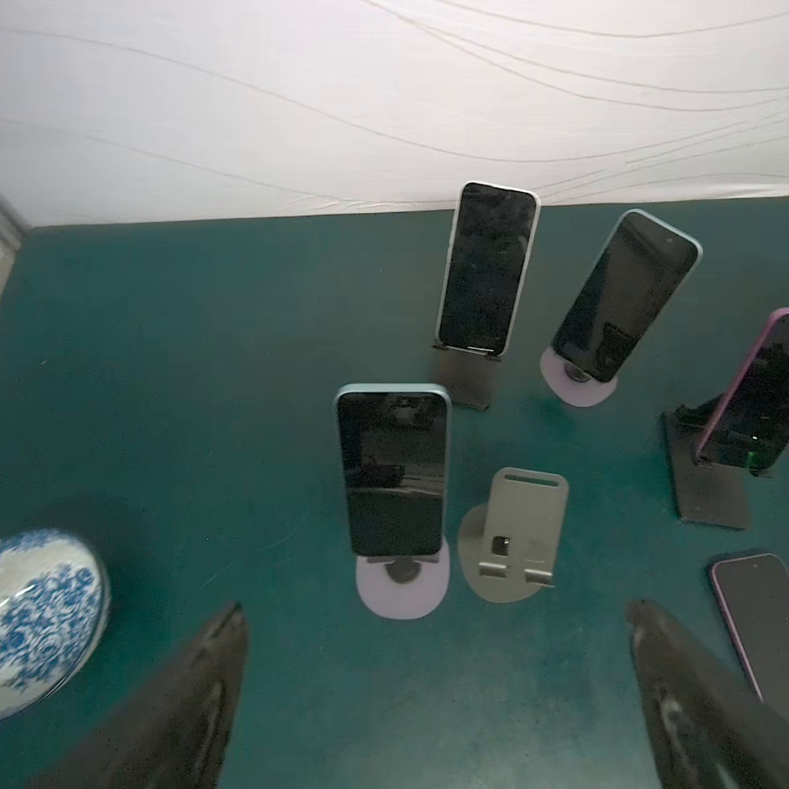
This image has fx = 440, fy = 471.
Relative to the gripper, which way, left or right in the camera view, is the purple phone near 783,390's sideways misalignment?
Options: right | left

right

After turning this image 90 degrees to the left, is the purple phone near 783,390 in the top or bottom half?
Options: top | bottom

top

